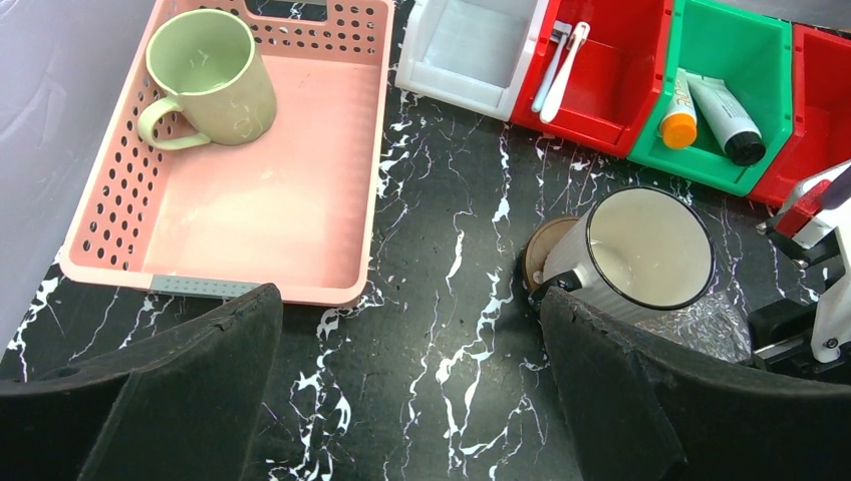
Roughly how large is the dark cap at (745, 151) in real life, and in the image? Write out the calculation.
Actual span: about 3.1 cm
Edge pixels: (737, 134), (752, 164)
Apparent span = sqrt((752 - 737)^2 + (164 - 134)^2) = 34 px
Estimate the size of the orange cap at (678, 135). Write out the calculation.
Actual span: about 3.1 cm
Edge pixels: (678, 113), (678, 148)
Apparent span = 148 - 113 = 35 px
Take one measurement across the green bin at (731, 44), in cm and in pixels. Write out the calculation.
Actual span: about 11.8 cm
Edge pixels: (665, 79), (791, 118)
Apparent span = sqrt((791 - 665)^2 + (118 - 79)^2) = 132 px
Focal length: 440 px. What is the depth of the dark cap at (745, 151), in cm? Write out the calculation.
Depth = focal length * actual span / apparent span = 440 * 3.1 / 34 = 40.1 cm
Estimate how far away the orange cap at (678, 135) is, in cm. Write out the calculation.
Depth = focal length * actual span / apparent span = 440 * 3.1 / 35 = 39.0 cm
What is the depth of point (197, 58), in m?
0.386
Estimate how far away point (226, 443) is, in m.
0.106
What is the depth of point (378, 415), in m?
0.348
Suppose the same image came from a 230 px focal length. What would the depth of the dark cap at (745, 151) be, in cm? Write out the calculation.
Depth = focal length * actual span / apparent span = 230 * 3.1 / 34 = 21.0 cm
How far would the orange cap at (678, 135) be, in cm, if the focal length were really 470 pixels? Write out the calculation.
Depth = focal length * actual span / apparent span = 470 * 3.1 / 35 = 41.6 cm
